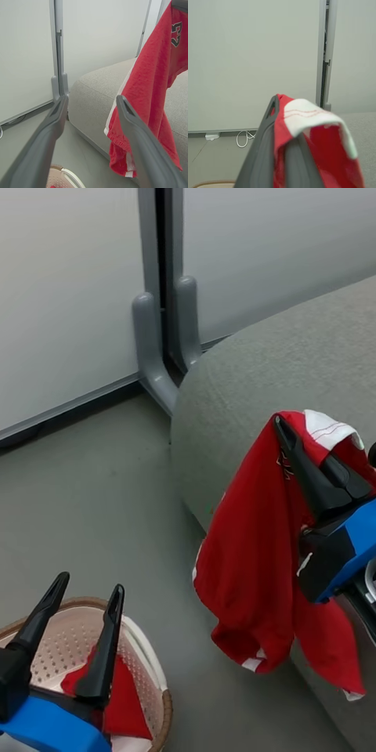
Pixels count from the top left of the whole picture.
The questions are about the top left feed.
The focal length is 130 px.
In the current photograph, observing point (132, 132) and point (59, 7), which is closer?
point (132, 132)

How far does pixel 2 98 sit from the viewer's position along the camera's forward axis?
2.021 ft

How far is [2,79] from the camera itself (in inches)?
22.85

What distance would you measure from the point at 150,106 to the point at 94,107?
0.303 meters

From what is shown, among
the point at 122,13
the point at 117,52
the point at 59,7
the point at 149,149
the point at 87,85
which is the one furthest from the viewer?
the point at 117,52

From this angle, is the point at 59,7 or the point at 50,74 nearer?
the point at 59,7

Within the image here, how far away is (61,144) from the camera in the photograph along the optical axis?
657 mm

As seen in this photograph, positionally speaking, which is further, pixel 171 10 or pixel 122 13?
pixel 122 13

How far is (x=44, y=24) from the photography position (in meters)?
0.619

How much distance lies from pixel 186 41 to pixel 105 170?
1.876 ft

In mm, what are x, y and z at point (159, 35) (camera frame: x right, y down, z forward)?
(85, -75, 159)

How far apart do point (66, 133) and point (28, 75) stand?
1.215 ft

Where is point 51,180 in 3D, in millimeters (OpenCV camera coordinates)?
(-144, 291, 434)

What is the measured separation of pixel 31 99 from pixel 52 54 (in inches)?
11.18

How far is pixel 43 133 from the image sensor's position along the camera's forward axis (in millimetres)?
72

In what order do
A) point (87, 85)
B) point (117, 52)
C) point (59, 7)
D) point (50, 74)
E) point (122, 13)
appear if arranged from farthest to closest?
point (117, 52) → point (122, 13) → point (50, 74) → point (59, 7) → point (87, 85)

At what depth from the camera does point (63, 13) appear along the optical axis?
0.664 metres

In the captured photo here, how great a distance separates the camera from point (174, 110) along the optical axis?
1.186ft

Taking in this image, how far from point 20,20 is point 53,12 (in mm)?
172

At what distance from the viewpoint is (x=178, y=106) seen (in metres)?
0.373

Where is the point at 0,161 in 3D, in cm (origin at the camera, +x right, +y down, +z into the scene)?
(-40.9, 29.7, 56.0)

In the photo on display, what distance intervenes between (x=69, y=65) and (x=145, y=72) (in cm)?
73.7

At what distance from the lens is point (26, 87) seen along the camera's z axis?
2.252 feet
